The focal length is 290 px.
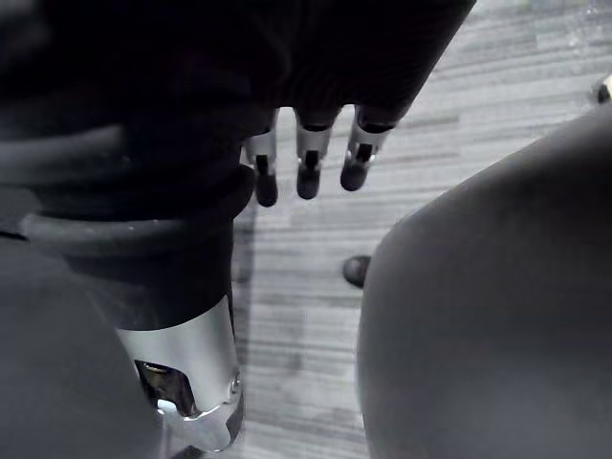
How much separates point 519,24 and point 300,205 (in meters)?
0.53

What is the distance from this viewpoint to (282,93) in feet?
0.21

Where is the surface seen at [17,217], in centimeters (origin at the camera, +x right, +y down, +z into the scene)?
(-24.7, -2.0, 24.7)

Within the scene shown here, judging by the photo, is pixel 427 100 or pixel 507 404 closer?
pixel 507 404

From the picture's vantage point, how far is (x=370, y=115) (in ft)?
0.31

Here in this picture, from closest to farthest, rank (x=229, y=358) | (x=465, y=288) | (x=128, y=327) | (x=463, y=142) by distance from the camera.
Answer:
(x=128, y=327) → (x=229, y=358) → (x=465, y=288) → (x=463, y=142)

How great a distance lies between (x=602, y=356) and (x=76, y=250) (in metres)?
0.17

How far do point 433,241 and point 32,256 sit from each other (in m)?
0.34

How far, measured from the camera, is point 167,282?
6.2 centimetres

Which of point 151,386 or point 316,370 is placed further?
point 316,370

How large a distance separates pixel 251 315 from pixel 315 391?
0.20 metres

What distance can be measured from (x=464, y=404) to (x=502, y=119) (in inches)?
21.64

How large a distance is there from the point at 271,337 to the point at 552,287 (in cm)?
53.6

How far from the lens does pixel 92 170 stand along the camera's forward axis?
4.4 centimetres

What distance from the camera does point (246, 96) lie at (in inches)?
1.97

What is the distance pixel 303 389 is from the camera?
567 millimetres

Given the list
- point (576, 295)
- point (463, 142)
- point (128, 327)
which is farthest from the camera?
point (463, 142)

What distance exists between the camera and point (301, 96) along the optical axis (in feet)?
0.24

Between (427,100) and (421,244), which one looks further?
(427,100)

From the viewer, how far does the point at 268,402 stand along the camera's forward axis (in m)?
0.59

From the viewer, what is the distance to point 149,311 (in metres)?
0.06

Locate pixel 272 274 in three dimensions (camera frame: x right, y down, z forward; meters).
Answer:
(-0.058, 0.074, 0.618)

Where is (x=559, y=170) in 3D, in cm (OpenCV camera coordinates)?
(11.3, -3.0, 12.2)
